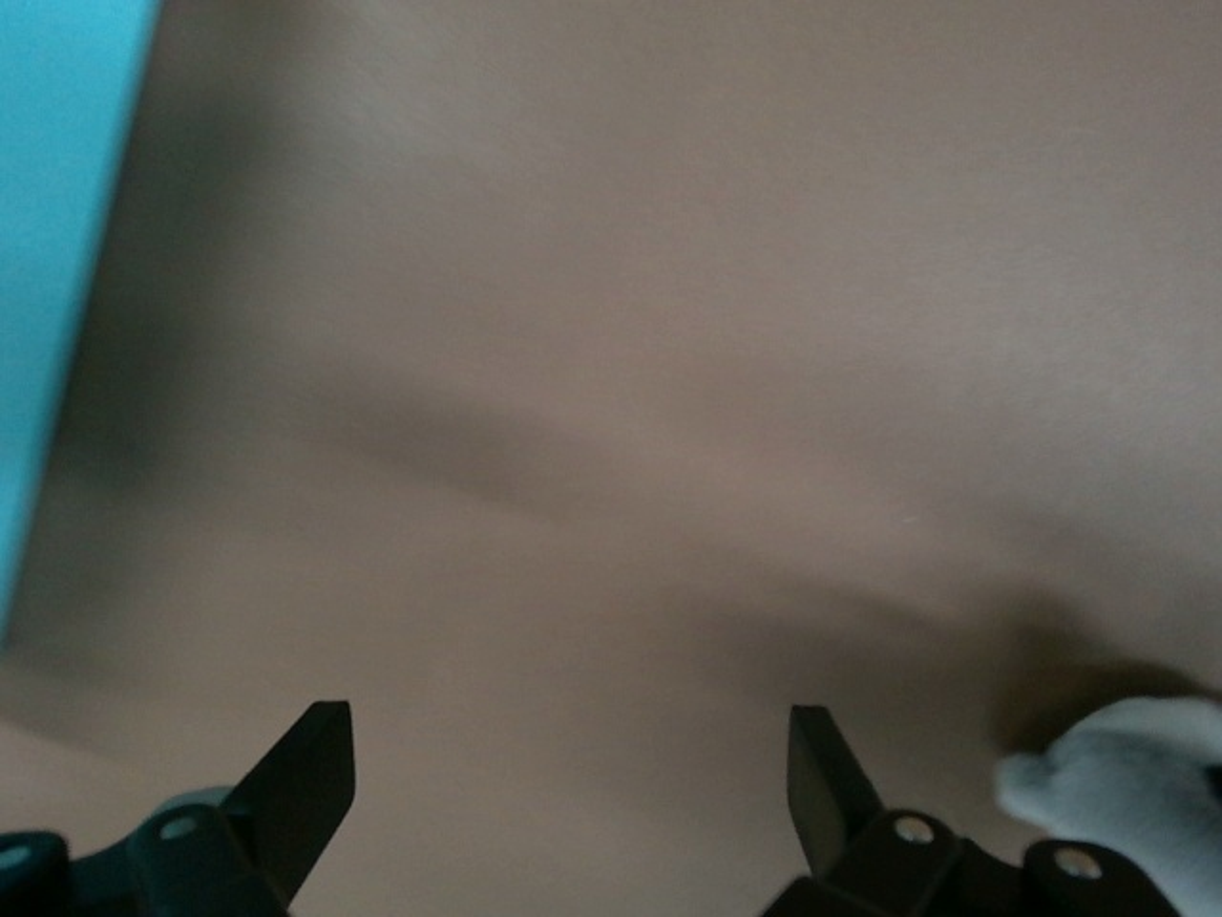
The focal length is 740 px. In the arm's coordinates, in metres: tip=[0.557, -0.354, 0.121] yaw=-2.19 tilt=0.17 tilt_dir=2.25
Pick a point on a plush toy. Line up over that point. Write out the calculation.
Plush toy: at (1131, 782)
Going straight down, the gripper lands at: (604, 545)
Error right in the picture ≈ 0.187 m
Error up in the picture ≈ -0.076 m
Picture right, in the arm's axes = (cos(yaw), sin(yaw)) = (cos(-2.19), sin(-2.19)) = (-0.580, -0.814)
Picture up, in the arm's axes = (-sin(yaw), cos(yaw)) = (0.814, -0.580)
Move = error right · picture right + error up · picture up = 0.187 · (-0.580, -0.814) + (-0.076) · (0.814, -0.580) = (-0.170, -0.108) m
New position = tip + move = (0.557, -0.354) + (-0.170, -0.108) = (0.387, -0.462) m
Distance to move = √((-0.170)² + (-0.108)²) = 0.201 m
Lined up before the move (within 0.02 m)? 0.201 ≥ 0.02, so no
